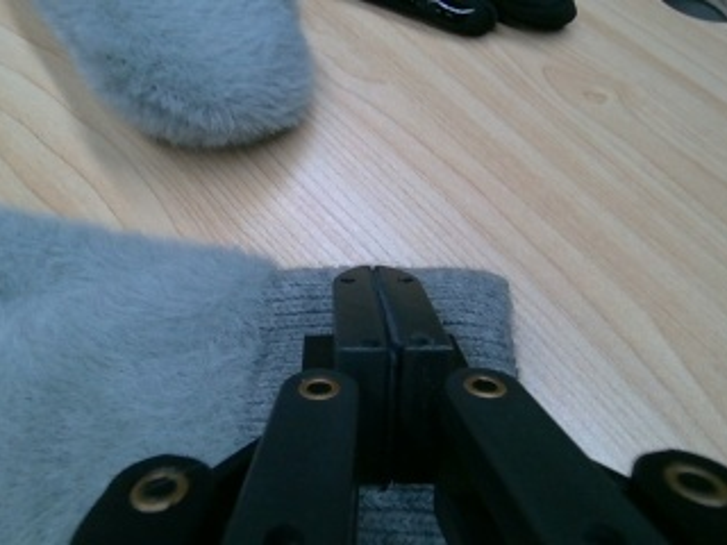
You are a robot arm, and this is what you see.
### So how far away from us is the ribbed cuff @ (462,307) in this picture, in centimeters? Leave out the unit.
11.7

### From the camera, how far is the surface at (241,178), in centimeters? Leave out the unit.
17.2

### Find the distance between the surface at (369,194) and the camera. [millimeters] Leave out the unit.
174

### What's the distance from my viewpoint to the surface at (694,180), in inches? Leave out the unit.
7.4

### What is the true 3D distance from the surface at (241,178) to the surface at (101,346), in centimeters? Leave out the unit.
8.2

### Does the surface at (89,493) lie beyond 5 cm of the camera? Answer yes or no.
Yes

